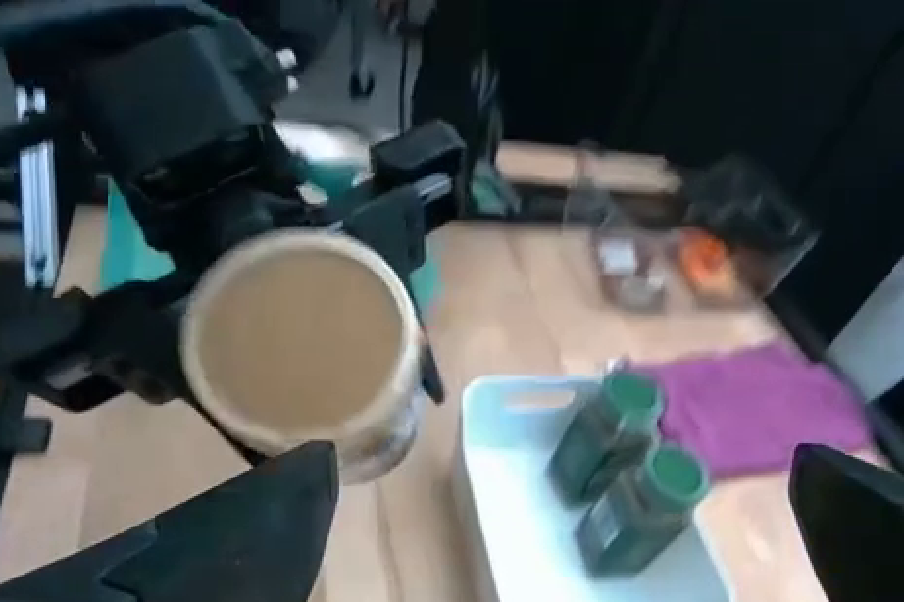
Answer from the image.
**Question:** If the image were flipped so that left becomes right, which side of the lid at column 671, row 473 would the tan-lidded jar be on, left or right?
**Answer:** right

**Question:** Does moving the lid rightward, as the camera sees it, eat into the gap between it and the tan-lidded jar?
**Answer:** no

**Question:** If the tan-lidded jar and the lid swapped places, would the tan-lidded jar end up closer to the camera than it is now?
**Answer:** no

**Question:** In a coordinate system for this image where y increases upward, would the tan-lidded jar get a higher y value than the lid?
**Answer:** yes

**Question:** A robot reported the lid as the less distant object compared with the tan-lidded jar. Was that report accurate?
**Answer:** no

